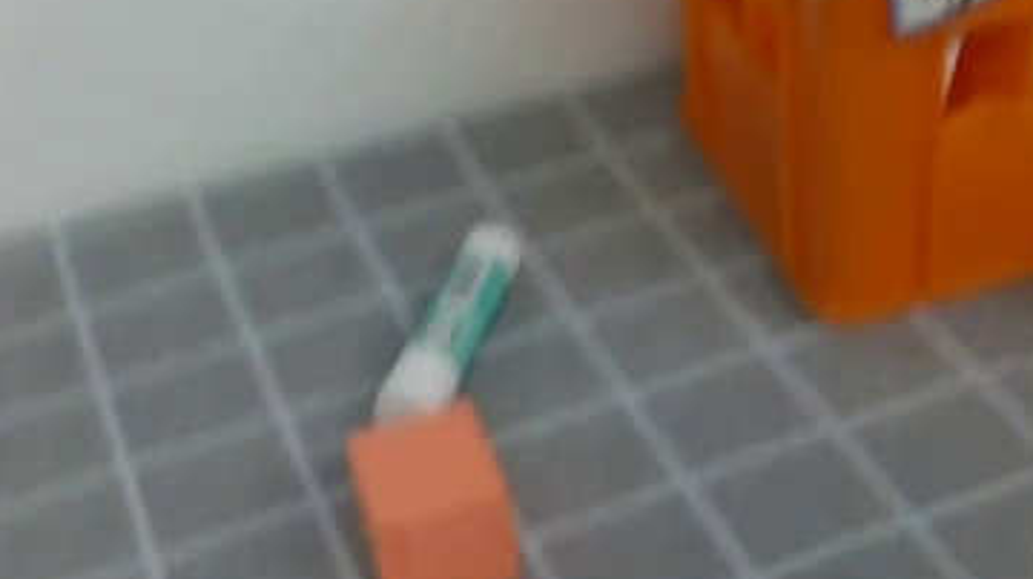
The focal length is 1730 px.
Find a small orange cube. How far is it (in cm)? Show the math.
Pixel: (426, 474)
Opposite edges: (365, 529), (505, 488)
Span in the image = sqrt((505 - 365)**2 + (529 - 488)**2) = 146 px
True span ~ 3.8 cm
Depth = focal length * true span / span in the image = 1730 * 3.8 / 146 = 45.0 cm
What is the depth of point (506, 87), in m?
0.681
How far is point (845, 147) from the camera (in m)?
0.512
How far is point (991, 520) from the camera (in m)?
0.482
